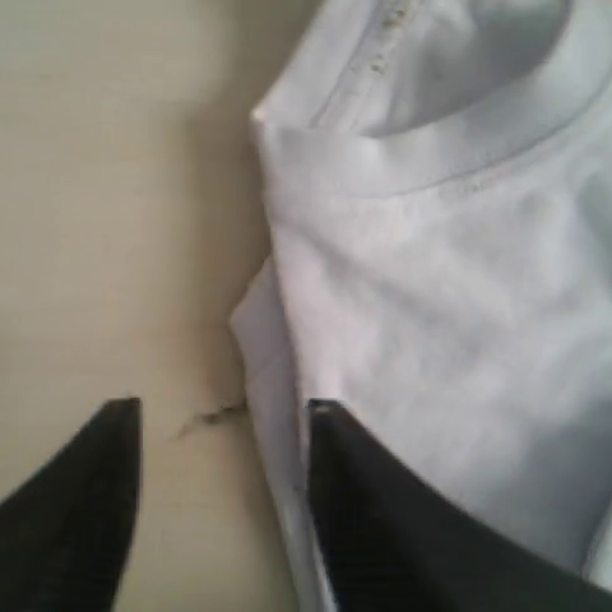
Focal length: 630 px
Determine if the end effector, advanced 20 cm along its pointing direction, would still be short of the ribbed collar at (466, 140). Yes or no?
No

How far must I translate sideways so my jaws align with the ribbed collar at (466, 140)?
Probably 7.1 cm right.

